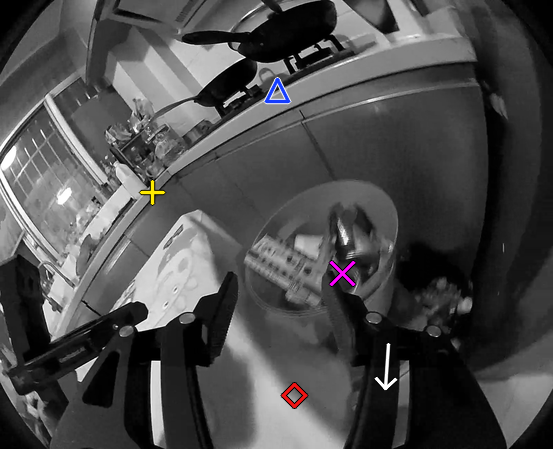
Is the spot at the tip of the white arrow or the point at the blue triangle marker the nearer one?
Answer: spot at the tip of the white arrow
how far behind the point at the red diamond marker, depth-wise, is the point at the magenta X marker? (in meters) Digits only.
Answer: 0.095
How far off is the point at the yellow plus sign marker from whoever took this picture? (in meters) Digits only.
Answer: 0.854
